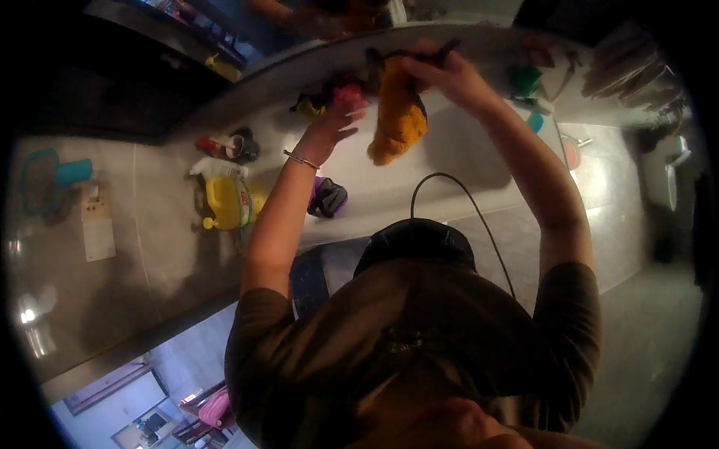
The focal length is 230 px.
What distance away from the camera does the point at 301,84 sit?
551 mm

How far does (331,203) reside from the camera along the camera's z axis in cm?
69.6

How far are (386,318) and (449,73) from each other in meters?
0.29

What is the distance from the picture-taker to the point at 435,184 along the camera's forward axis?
673mm

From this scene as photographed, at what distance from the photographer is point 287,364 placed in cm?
19.2

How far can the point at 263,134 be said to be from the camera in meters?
0.70

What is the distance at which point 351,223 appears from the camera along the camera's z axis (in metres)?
0.69

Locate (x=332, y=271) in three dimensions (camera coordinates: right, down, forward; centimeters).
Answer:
(-17.1, 25.8, 148.5)

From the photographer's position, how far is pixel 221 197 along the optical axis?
1.747 ft

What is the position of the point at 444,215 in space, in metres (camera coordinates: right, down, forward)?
(0.239, -0.046, 0.612)

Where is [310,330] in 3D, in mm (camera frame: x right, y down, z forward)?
(-53, 109, 235)

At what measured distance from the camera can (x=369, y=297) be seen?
0.28 metres

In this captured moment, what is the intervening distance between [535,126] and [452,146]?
30.0 centimetres

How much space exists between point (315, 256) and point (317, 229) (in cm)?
83.6

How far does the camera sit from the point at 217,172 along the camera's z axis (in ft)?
1.91
